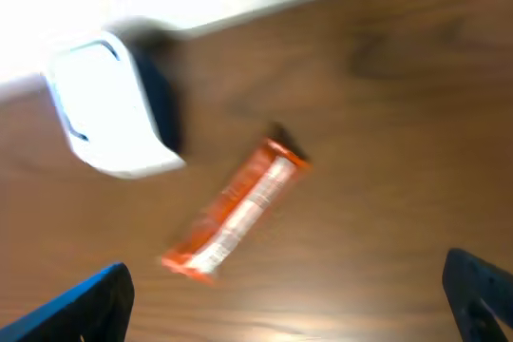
**If you had to point to where the white box-shaped barcode scanner is, would you point left or right of centre?**
left

**Of the long orange foil-wrapped snack bar or the white box-shaped barcode scanner, which one would someone be wrong to call the one on the right in this photo?**
the white box-shaped barcode scanner

**In pixel coordinates with the origin at the top-left and y increasing downward, which has the larger y value: the long orange foil-wrapped snack bar or the white box-shaped barcode scanner?**
the long orange foil-wrapped snack bar

**Suppose the image is rotated 180 degrees. Which of the long orange foil-wrapped snack bar or the white box-shaped barcode scanner would end up nearer the bottom edge?**
the white box-shaped barcode scanner

